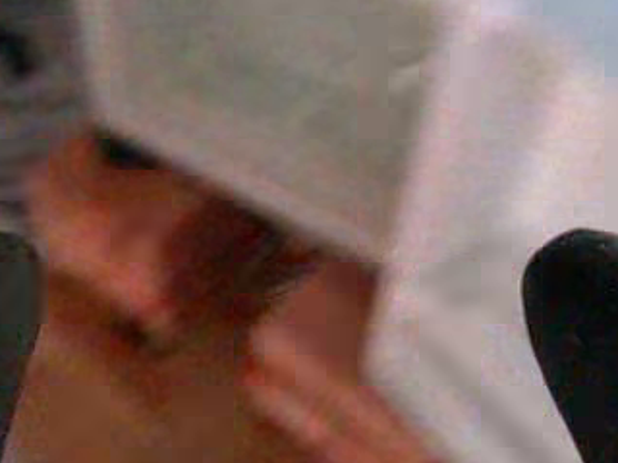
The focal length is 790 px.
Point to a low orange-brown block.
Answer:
[253,367]

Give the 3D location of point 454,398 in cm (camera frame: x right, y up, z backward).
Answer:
(10.1, -11.8, -56.4)

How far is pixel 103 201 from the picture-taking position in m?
0.866

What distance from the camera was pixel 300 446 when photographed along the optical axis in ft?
2.920

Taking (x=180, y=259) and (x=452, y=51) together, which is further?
(x=180, y=259)

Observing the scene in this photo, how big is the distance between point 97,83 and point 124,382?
13.67 inches

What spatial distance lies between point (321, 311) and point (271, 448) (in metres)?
0.194

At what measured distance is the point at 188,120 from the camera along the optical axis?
0.872 metres

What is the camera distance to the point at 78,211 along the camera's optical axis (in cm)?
87.6

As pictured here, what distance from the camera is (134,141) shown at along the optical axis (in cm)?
87.6

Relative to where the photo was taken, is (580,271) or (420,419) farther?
(420,419)

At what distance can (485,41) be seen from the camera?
0.401 meters

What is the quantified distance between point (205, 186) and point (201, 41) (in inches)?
6.40

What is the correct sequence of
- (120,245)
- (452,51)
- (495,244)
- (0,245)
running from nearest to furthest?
(0,245) → (452,51) → (495,244) → (120,245)

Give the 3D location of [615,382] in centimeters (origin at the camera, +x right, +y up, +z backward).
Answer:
(3.2, -1.6, -8.5)

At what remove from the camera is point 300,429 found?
85.8 cm

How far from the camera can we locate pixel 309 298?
2.651ft

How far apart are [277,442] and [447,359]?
14.74 inches
